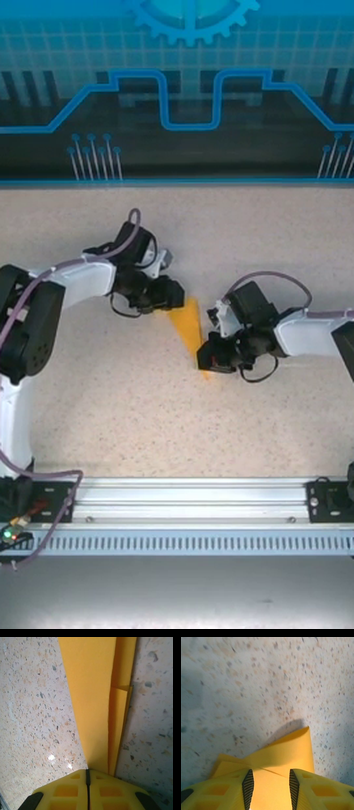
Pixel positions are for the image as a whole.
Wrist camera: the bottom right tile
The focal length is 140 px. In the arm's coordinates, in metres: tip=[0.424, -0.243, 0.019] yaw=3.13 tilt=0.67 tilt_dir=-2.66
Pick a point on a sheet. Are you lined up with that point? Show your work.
Sheet: at (279, 755)
Where the gripper would land if it went straight down: (264, 769)
Gap right in the picture ≈ 0.013 m
Gap up in the picture ≈ 0.008 m
Picture right, in the arm's axes = (cos(yaw), sin(yaw)) = (cos(3.13), sin(3.13)) = (-1.000, 0.012)
Picture up, in the arm's axes = (-sin(yaw), cos(yaw)) = (-0.012, -1.000)
Move = gap right × picture right + gap up × picture up = 0.013 × (-1.000, 0.012) + 0.008 × (-0.012, -1.000) = (-0.013, -0.008) m
New position = tip + move = (0.424, -0.243) + (-0.013, -0.008) = (0.411, -0.251) m
Distance to move = √((-0.013)² + (-0.008)²) = 0.015 m
Lined up (within 0.02 m)? 0.015 < 0.02, so yes
